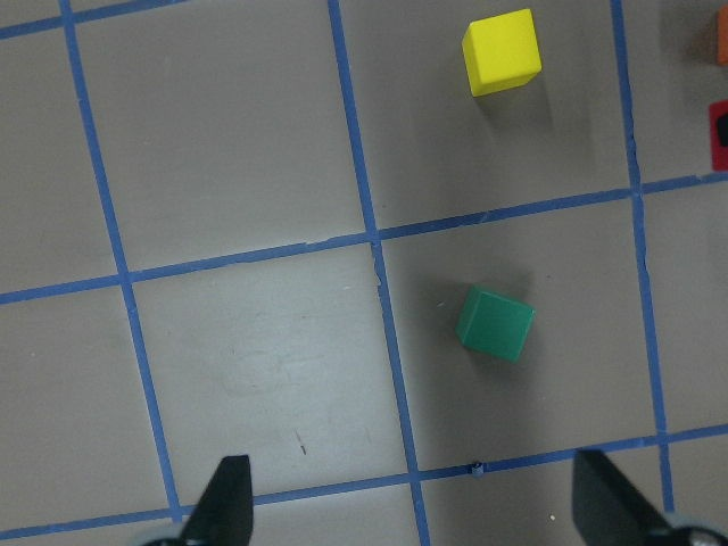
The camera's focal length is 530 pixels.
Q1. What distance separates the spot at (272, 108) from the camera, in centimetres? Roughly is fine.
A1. Approximately 48 cm.

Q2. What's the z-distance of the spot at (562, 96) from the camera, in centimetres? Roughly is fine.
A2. Approximately 47 cm.

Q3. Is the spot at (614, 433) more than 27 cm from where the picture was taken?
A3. Yes.

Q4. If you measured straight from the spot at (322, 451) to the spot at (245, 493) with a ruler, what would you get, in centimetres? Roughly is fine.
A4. Approximately 40 cm.

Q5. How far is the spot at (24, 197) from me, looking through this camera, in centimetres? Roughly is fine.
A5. Approximately 50 cm.

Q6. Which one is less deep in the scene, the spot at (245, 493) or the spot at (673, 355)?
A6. The spot at (245, 493).

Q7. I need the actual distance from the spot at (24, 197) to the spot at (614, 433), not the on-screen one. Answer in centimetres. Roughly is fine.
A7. Approximately 61 cm.

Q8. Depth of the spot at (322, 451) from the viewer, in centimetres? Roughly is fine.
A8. Approximately 52 cm.

